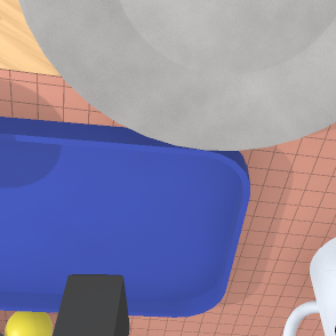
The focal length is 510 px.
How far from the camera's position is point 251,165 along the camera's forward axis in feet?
1.193

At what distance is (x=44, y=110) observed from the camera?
0.337m

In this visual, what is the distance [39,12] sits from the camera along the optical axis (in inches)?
10.87

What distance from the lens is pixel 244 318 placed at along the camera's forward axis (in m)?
0.485

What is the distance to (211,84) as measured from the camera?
0.314 m

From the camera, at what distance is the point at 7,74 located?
32.0 centimetres

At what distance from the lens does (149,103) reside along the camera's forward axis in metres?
0.316

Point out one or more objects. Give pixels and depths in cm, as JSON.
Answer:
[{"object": "ball", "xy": [27, 332], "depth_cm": 44.4}, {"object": "tray", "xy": [40, 211], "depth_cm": 39.2}]

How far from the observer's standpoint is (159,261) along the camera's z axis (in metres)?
0.428
